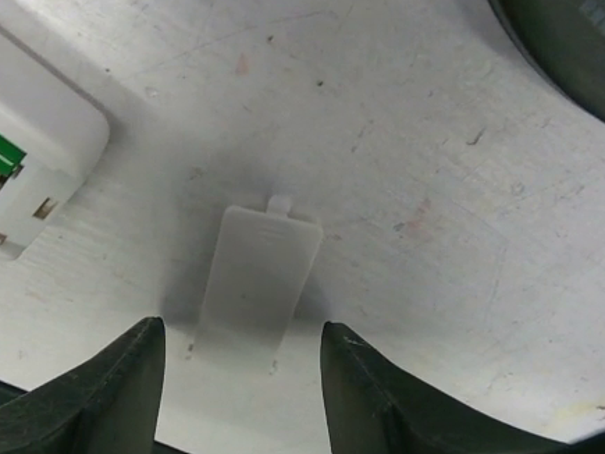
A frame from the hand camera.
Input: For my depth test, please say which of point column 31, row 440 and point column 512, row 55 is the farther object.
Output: Point column 512, row 55 is further away.
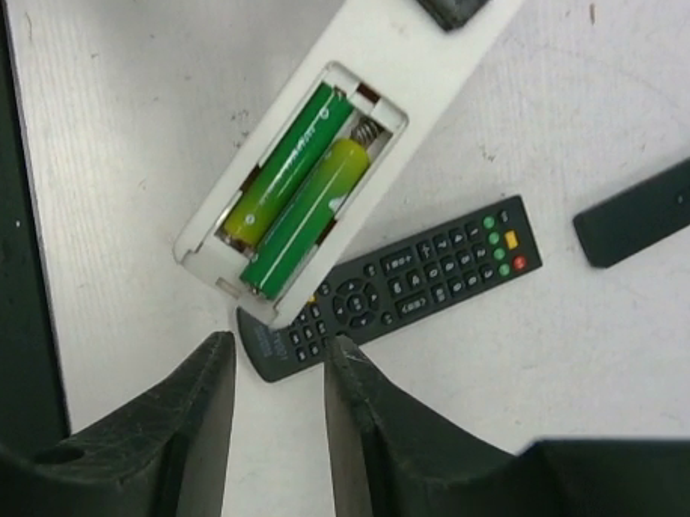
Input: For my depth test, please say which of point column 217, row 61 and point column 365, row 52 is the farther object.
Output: Point column 217, row 61 is further away.
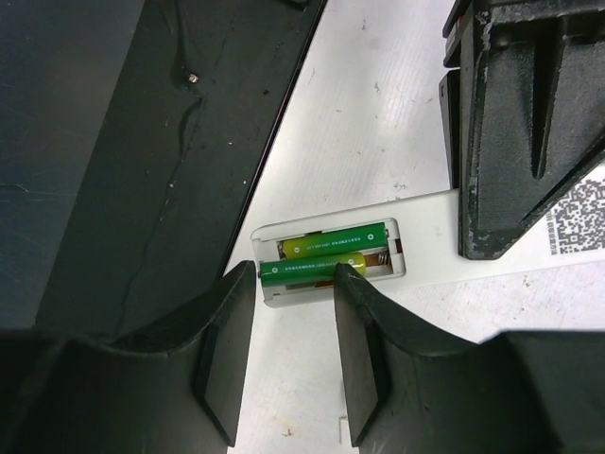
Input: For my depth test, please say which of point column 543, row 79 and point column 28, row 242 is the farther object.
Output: Point column 28, row 242 is further away.
